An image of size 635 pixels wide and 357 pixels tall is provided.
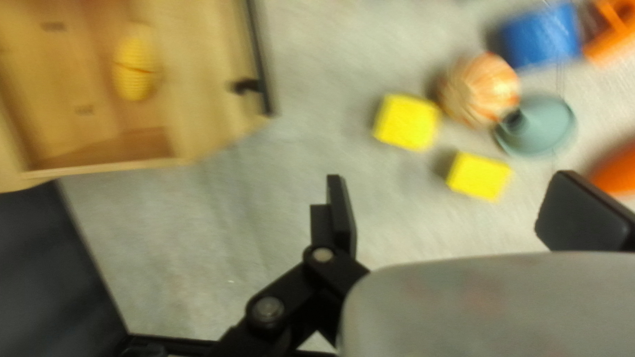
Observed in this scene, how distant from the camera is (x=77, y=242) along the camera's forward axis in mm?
631

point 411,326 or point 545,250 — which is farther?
point 545,250

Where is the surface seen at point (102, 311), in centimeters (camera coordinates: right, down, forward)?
(-39.7, 24.4, 66.6)

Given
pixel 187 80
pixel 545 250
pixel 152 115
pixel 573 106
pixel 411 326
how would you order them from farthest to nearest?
pixel 152 115, pixel 545 250, pixel 573 106, pixel 187 80, pixel 411 326

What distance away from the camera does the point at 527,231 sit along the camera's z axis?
0.32 m

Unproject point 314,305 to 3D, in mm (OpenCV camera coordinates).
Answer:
(0, 36, 102)

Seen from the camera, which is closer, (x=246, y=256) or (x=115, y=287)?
(x=246, y=256)

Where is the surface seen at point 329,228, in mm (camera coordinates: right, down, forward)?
(5, 16, 123)

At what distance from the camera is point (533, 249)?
0.33 metres

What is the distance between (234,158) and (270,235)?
0.10 meters

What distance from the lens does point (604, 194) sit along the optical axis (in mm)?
126

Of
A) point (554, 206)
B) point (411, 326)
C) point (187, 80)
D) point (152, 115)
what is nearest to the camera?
point (411, 326)

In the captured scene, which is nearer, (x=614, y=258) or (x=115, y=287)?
(x=614, y=258)

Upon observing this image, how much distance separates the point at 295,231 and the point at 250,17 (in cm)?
23.3

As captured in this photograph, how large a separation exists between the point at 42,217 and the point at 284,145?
0.48m

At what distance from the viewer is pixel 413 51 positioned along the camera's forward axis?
0.981 feet

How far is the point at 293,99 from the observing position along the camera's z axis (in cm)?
35.1

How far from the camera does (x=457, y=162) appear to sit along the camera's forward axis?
293mm

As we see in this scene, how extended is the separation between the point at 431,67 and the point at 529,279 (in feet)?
0.84

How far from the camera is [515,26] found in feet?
0.82

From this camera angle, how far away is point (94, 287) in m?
0.65

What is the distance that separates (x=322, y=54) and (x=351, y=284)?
273 mm

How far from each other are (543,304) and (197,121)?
216 mm
